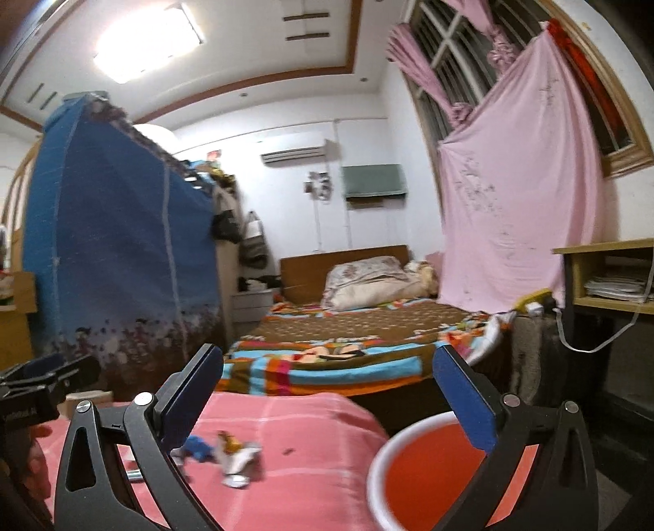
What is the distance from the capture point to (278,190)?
2.80 meters

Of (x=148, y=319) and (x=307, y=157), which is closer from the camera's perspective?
(x=148, y=319)

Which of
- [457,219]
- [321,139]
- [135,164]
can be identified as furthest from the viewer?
[321,139]

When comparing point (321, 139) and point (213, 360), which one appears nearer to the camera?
point (213, 360)

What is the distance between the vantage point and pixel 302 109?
2.81 m

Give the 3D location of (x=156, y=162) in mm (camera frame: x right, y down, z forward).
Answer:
(-1000, -656, 1150)

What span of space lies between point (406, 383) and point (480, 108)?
58.70 inches

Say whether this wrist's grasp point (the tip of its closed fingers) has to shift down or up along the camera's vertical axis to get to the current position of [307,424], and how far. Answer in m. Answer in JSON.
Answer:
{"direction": "down", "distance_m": 0.160}

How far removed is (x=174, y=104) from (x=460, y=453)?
4.08 m

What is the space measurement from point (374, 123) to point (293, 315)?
254.4 cm

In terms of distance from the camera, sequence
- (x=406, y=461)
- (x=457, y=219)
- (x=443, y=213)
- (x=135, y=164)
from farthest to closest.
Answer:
(x=443, y=213) → (x=457, y=219) → (x=135, y=164) → (x=406, y=461)

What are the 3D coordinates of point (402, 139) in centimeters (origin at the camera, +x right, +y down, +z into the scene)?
(86.8, -147.4, 242.0)

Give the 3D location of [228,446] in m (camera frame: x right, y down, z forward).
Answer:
(-0.113, 0.204, 0.228)

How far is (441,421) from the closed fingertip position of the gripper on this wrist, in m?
0.31

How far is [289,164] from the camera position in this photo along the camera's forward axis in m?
2.80

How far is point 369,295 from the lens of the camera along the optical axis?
6.880ft

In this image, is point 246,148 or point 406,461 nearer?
point 406,461

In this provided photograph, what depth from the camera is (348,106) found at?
2802 mm

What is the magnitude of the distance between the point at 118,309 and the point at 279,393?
790 millimetres

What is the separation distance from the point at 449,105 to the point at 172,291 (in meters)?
2.22

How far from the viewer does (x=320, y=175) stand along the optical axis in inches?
109.74

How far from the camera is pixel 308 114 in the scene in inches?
110.37

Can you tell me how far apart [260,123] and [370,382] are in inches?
128.87

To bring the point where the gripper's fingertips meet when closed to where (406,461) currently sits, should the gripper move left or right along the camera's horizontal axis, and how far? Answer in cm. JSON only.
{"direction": "right", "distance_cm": 11.0}

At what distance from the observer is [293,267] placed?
2698 mm

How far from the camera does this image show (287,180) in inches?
110.09

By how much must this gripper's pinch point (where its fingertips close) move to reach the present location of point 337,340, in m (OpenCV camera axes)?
(0.060, 0.295, 1.075)
